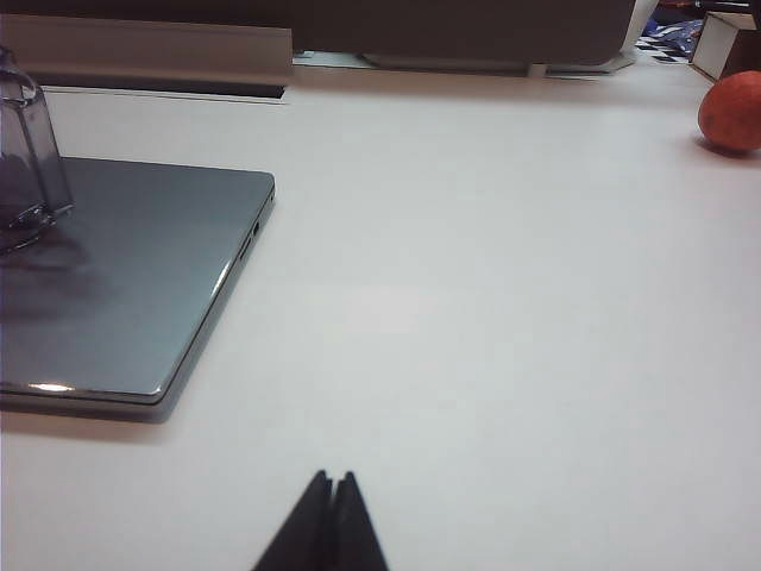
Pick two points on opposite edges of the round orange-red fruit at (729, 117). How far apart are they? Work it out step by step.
Actual size ≈ 8.0 cm
Endpoints: (729, 75), (729, 156)
Size in the image = 156 − 75 = 81 px
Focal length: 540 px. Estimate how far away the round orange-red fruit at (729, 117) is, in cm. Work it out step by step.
Distance = focal length × actual size ÷ size in the image = 540 × 8.0 ÷ 81 = 53.3 cm
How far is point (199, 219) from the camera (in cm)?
36.3
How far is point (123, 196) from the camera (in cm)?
38.0
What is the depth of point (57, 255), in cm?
32.3
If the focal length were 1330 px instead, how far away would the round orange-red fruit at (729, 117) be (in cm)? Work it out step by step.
Distance = focal length × actual size ÷ size in the image = 1330 × 8.0 ÷ 81 = 131.4 cm
